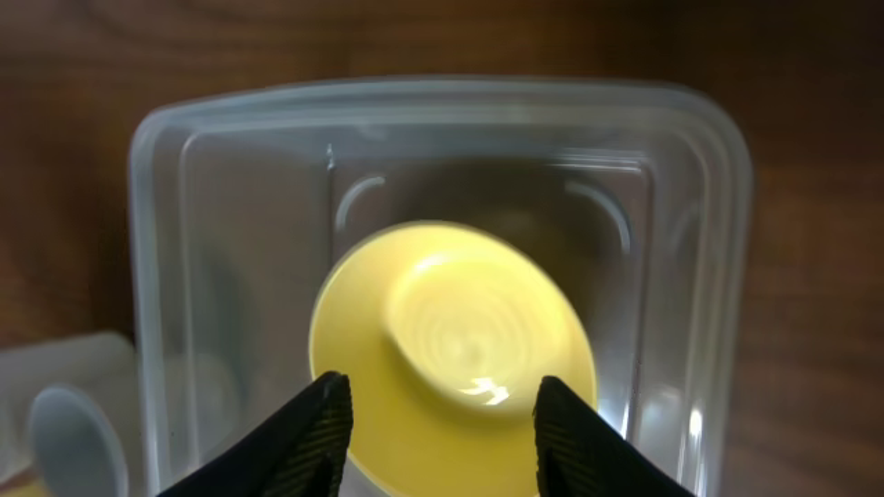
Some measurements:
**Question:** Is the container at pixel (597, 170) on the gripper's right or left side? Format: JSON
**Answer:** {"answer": "right"}

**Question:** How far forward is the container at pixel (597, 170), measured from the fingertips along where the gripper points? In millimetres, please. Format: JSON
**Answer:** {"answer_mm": 112}

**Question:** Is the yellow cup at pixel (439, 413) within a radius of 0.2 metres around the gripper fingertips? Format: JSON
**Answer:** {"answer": true}

